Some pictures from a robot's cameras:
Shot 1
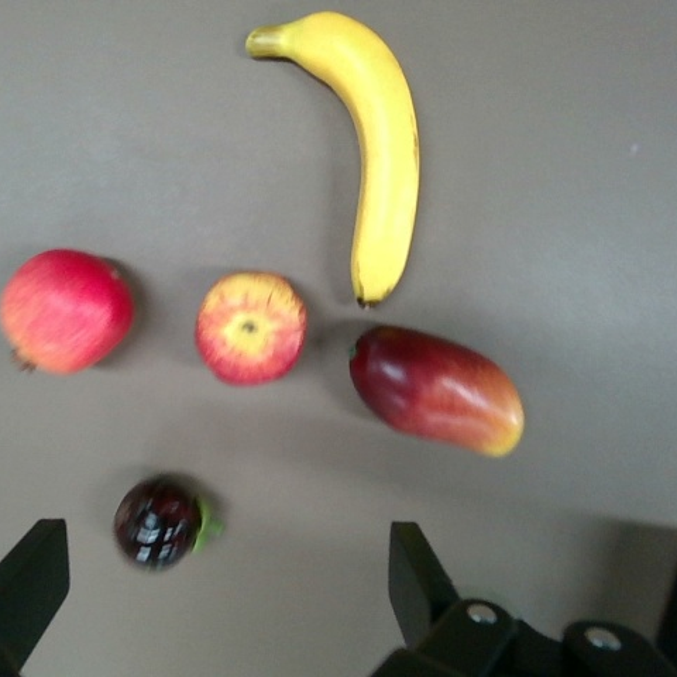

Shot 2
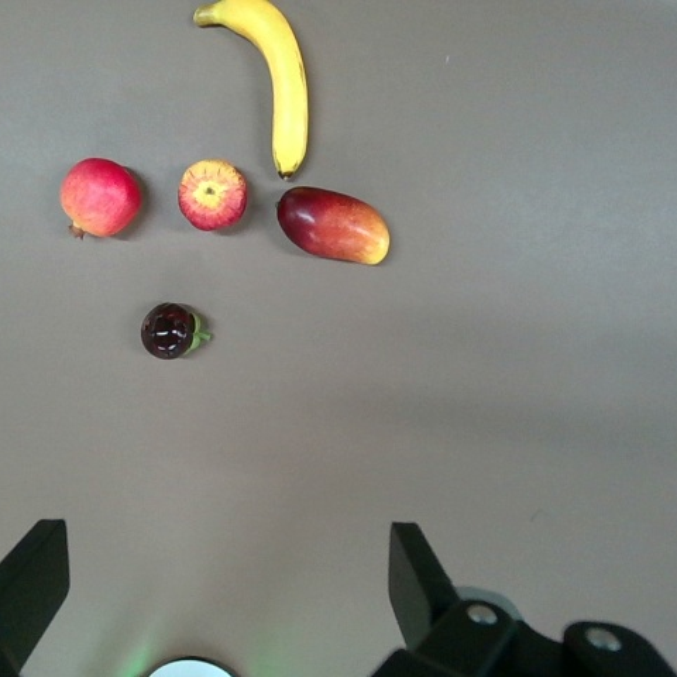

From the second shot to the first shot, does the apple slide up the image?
no
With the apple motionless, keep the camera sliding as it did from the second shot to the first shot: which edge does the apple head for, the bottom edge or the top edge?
the bottom edge
